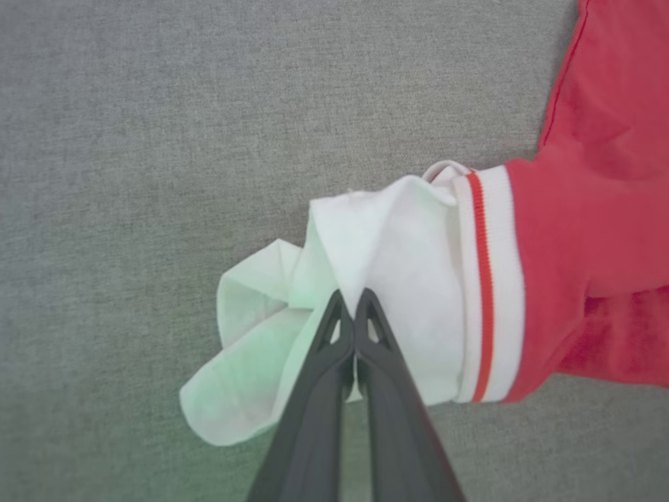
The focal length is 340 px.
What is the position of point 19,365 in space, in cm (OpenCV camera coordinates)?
(-10.8, 3.9, 12.0)

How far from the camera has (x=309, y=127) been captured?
144 mm

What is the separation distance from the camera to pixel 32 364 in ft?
0.39

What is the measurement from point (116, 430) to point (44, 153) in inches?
4.25

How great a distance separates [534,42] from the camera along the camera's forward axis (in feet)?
0.53

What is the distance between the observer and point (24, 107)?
0.14 meters

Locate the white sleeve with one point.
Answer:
(401, 278)

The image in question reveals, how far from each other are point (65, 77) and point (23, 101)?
0.064 ft

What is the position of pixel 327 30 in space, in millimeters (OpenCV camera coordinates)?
(-3, -105, 158)

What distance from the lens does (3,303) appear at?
12.3 cm

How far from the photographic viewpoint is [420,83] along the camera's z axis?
152 millimetres

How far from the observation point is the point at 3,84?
0.14 m

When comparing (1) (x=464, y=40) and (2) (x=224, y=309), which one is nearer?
(2) (x=224, y=309)

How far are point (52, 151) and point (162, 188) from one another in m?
0.05

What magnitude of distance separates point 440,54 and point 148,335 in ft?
0.57

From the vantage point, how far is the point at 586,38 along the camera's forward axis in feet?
0.53

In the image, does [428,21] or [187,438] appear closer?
[187,438]
